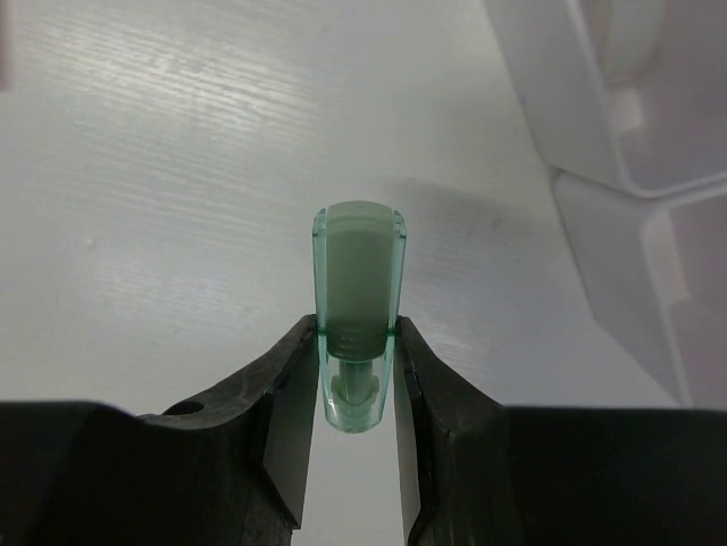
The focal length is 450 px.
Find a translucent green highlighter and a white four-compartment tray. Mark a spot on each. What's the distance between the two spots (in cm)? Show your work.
Translucent green highlighter: pixel (359, 236), depth ≈ 12.8 cm
White four-compartment tray: pixel (657, 181), depth ≈ 13.9 cm
Offset in the image plane ≈ 9.5 cm
Depth offset = 13.9 - 12.8 = 1.1 cm
Distance = sqrt(offset in the image plane^2 + depth offset^2) = sqrt(9.5^2 + 1.1^2) = 9.6 cm
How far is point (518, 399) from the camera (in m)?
0.24
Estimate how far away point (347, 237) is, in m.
0.13
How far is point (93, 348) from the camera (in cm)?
22.6
